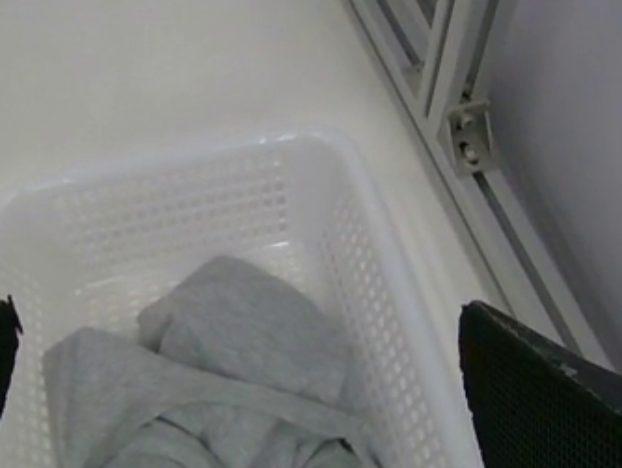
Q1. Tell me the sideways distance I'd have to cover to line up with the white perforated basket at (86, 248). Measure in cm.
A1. Left: 11.7 cm.

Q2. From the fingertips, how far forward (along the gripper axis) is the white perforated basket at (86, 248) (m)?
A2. 0.247 m.

